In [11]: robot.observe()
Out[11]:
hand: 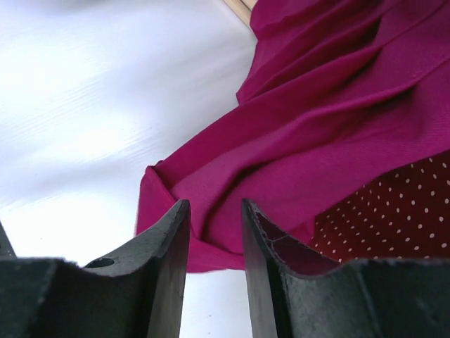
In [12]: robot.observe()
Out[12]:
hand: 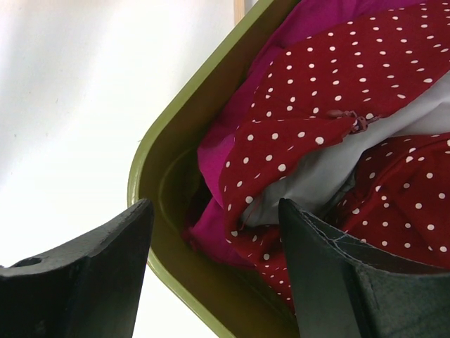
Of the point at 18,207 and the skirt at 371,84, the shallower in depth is the skirt at 371,84.
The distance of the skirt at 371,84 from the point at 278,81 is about 5.2 cm.
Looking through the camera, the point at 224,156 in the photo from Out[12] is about 23.1 cm away.
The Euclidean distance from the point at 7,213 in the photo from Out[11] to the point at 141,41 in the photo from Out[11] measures 28.6 cm.
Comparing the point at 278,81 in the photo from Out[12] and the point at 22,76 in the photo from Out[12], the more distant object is the point at 22,76 in the photo from Out[12].
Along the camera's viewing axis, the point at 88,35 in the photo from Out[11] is 41.4 cm out.
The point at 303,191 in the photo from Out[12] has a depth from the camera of 16.2 cm.
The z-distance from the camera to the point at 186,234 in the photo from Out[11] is 13.3 cm.
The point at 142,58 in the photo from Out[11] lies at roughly 42.3 cm from the camera.
